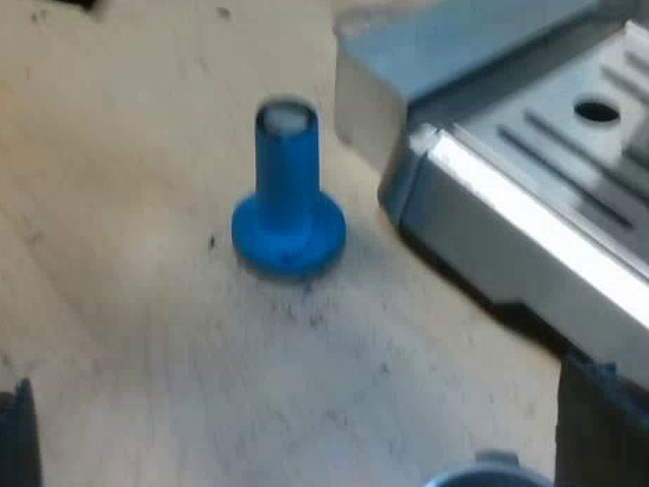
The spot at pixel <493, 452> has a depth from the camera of 31.6 centimetres.
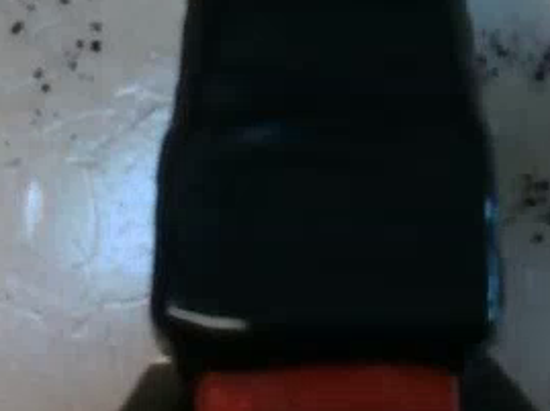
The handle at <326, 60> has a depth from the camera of 9.4 centimetres.
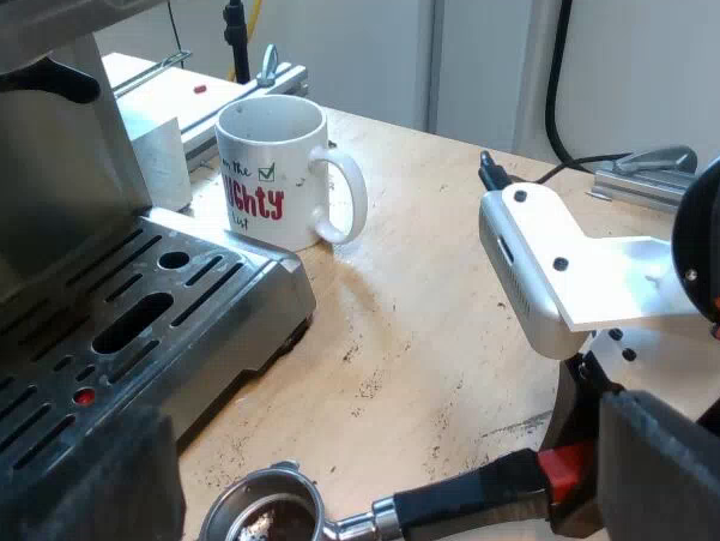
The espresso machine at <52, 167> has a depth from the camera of 43.8 centimetres.
